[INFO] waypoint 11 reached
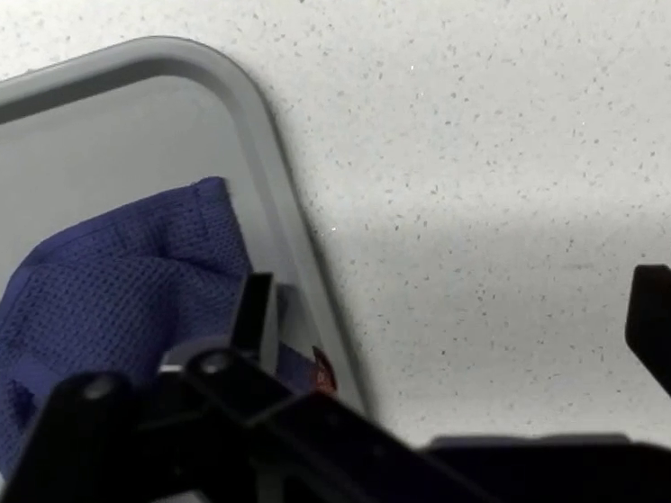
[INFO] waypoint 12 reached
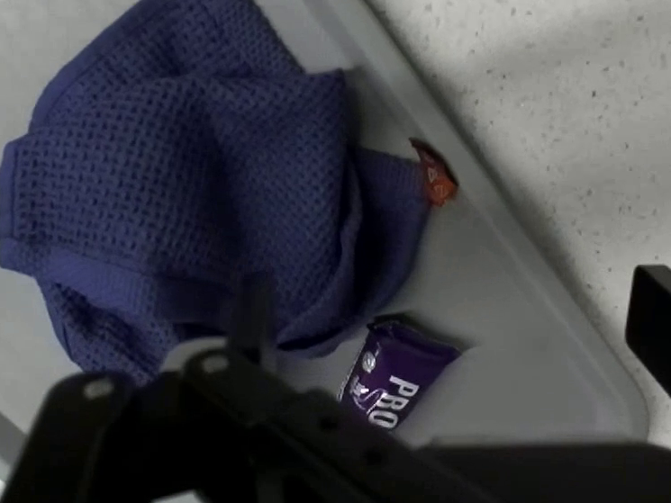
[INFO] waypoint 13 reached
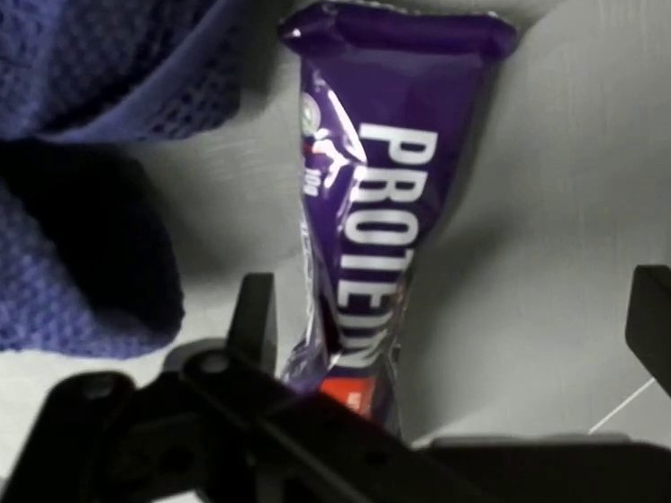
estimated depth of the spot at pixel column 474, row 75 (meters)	0.14
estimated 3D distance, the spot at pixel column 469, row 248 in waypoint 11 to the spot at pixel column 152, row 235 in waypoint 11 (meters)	0.18
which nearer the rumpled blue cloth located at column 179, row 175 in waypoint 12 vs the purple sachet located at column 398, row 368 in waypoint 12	rumpled blue cloth
